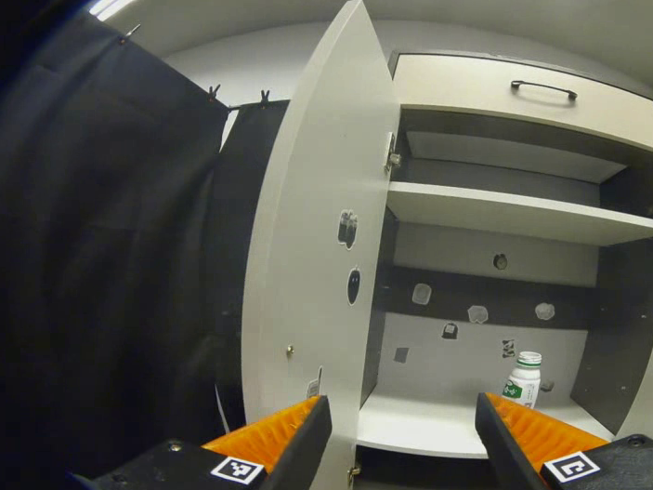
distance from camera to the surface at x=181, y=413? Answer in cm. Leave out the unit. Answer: 74.4
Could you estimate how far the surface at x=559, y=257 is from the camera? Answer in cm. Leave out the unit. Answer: 51.3
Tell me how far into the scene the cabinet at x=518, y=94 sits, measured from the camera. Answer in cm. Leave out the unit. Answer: 34.0
